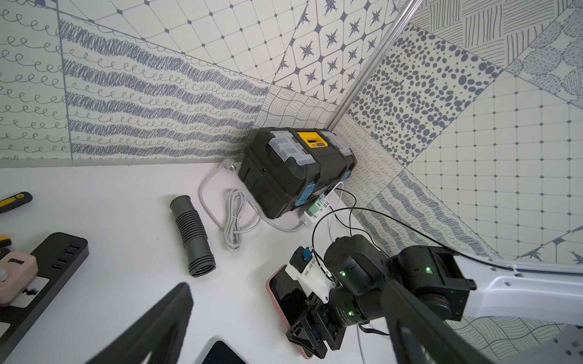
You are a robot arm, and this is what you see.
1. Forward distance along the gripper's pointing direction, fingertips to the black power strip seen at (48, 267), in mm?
Approximately 138mm.
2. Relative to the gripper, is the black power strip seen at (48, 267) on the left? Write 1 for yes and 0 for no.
1
